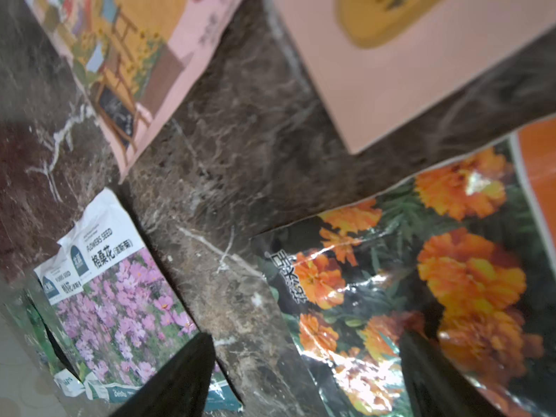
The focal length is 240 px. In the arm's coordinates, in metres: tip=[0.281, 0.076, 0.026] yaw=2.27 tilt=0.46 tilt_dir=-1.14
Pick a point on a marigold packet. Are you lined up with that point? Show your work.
Marigold packet: pixel (445, 273)
Spot straight below the gripper: (321, 319)
Error right in the image ≈ 0.043 m
Error up in the image ≈ 0.036 m
Image right, in the arm's axes = (cos(yaw), sin(yaw)) = (cos(2.27), sin(2.27)) = (-0.644, 0.765)
Image up, in the arm's axes = (-sin(yaw), cos(yaw)) = (-0.765, -0.644)
Move = error right · image right + error up · image up = 0.043 · (-0.644, 0.765) + 0.036 · (-0.765, -0.644) = (-0.055, 0.010) m
Target = tip + move = (0.281, 0.076) + (-0.055, 0.010) = (0.226, 0.086) m
Length of the move = √((-0.055)² + 0.010²) = 0.056 m
Lined up (within 0.02 m)? 0.056 ≥ 0.02, so no
